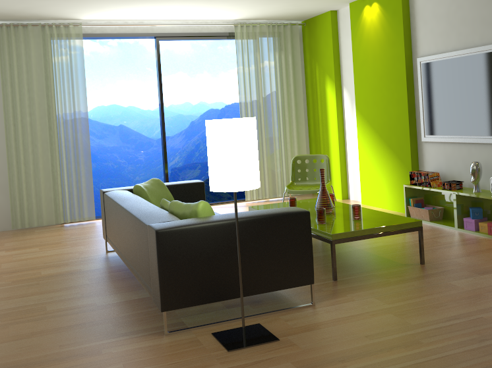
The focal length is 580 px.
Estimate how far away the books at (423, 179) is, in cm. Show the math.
Edge pixels: (409, 178), (441, 180)
Real size ≈ 34.2 cm
Apparent size = √((441 - 409)² + (180 - 178)²) = 32 px
Depth = focal length · real size / apparent size = 580 · 34.2 / 32 = 619.9 cm
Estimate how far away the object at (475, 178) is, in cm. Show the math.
Edge pixels: (475, 161), (475, 192)
Real size ≈ 30.4 cm
Apparent size = 192 - 161 = 31 px
Depth = focal length · real size / apparent size = 580 · 30.4 / 31 = 568.8 cm
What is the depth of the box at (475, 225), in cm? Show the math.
Edge pixels: (463, 219), (487, 219)
Real size ≈ 23.2 cm
Apparent size = 487 - 463 = 24 px
Depth = focal length · real size / apparent size = 580 · 23.2 / 24 = 560.7 cm
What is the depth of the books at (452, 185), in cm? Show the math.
Edge pixels: (442, 185), (462, 185)
Real size ≈ 21.0 cm
Apparent size = 462 - 442 = 20 px
Depth = focal length · real size / apparent size = 580 · 21.0 / 20 = 609.0 cm
